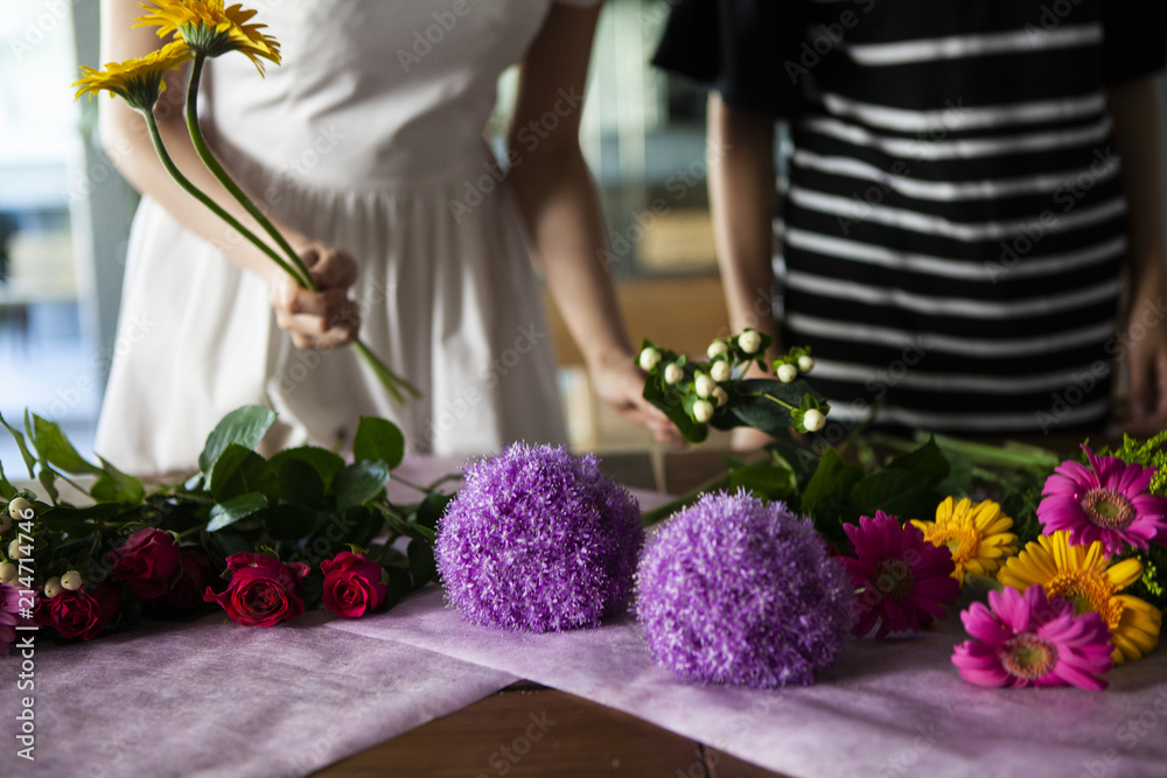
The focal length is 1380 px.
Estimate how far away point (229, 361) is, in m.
1.486
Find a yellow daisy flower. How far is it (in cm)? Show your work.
Pixel: (134, 76)
Edges: (74, 96), (193, 55)
Size in the image = √((193 - 74)² + (96 - 55)²) = 126 px
True size ≈ 7.8 cm
Depth = focal length × true size / size in the image = 1380 × 7.8 / 126 = 85.4 cm
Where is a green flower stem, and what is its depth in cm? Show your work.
Pixel: (277, 237)
Edges: (189, 83), (399, 401)
Size in the image = √((399 - 189)² + (401 - 83)²) = 381 px
True size ≈ 28.2 cm
Depth = focal length × true size / size in the image = 1380 × 28.2 / 381 = 102.1 cm
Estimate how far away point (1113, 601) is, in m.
0.834
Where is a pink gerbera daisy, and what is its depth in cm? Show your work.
Pixel: (1033, 643)
Edges: (957, 645), (1110, 650)
Size in the image = √((1110 - 957)² + (650 - 645)²) = 153 px
True size ≈ 8.7 cm
Depth = focal length × true size / size in the image = 1380 × 8.7 / 153 = 78.5 cm
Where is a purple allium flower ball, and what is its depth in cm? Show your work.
Pixel: (743, 594)
Edges: (641, 561), (848, 629)
Size in the image = √((848 - 641)² + (629 - 561)²) = 218 px
True size ≈ 12.4 cm
Depth = focal length × true size / size in the image = 1380 × 12.4 / 218 = 78.5 cm
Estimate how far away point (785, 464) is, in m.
0.989
